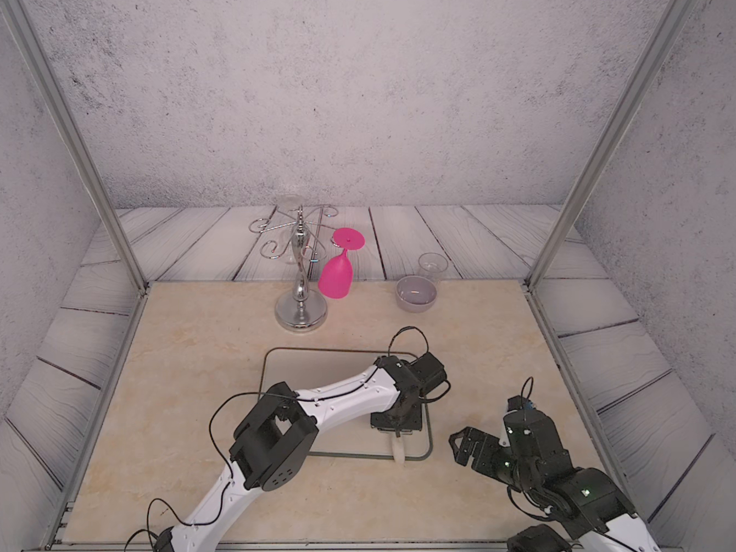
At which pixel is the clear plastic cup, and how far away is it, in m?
(434, 265), 1.217 m
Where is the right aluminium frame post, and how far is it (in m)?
(632, 115), 0.877 m
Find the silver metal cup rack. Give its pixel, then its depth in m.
(302, 308), 1.152 m
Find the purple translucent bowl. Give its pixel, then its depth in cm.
(415, 293), 116.7 cm
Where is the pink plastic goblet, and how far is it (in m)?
(335, 280), 1.035 m
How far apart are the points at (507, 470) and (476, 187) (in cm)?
69.4
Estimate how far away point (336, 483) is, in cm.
86.2
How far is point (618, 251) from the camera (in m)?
0.929
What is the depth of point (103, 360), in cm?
107.1
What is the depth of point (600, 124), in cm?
92.0
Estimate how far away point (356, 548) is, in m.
0.798
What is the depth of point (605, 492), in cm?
52.5
